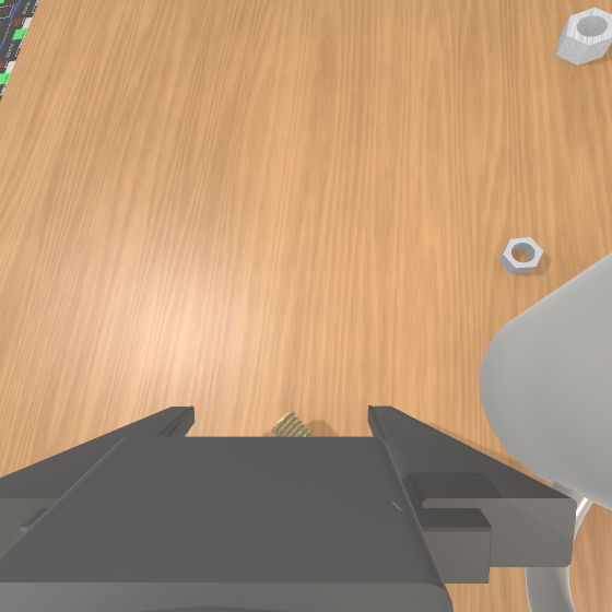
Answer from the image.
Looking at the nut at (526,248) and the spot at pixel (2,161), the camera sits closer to the nut at (526,248).
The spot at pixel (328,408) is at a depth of 15.0 centimetres.
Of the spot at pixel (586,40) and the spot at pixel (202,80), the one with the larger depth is the spot at pixel (202,80).
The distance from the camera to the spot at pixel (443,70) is 18.3 centimetres.
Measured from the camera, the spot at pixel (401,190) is 17.0 centimetres away.
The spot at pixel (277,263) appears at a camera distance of 17.2 centimetres.
